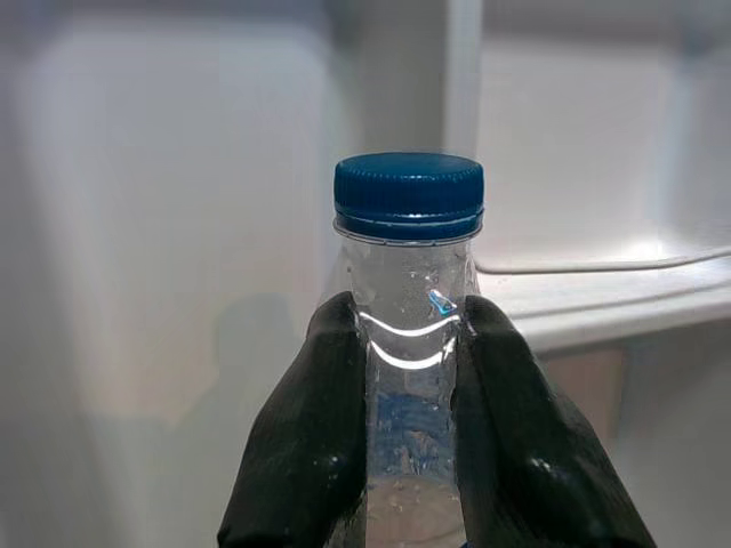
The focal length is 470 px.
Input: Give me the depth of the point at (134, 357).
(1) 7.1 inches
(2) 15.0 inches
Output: 1
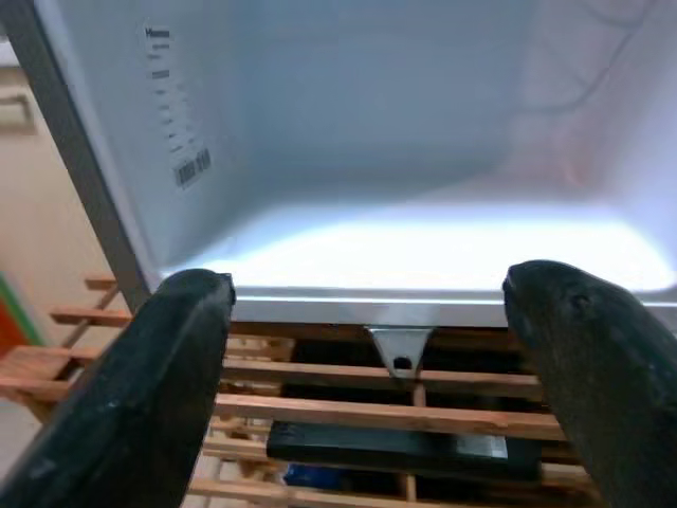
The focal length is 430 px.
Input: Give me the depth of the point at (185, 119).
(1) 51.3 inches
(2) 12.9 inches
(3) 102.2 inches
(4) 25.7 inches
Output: 2
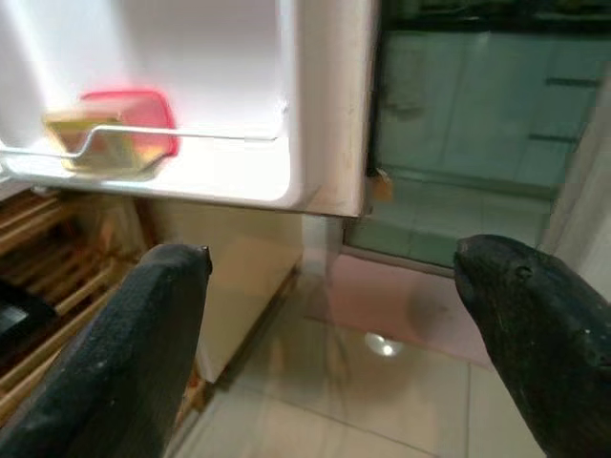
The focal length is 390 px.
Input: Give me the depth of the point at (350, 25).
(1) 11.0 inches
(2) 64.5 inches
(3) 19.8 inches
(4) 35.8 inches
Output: 1
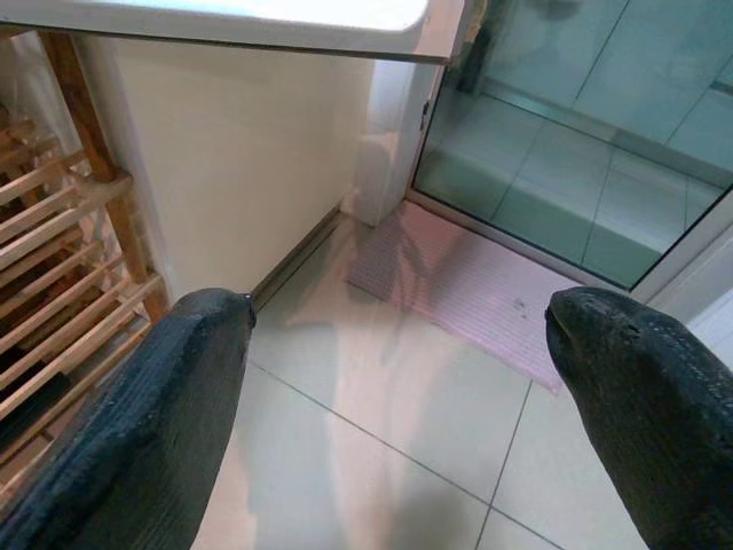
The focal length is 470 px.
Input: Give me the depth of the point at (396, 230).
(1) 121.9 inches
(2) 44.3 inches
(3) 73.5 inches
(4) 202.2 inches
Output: 2
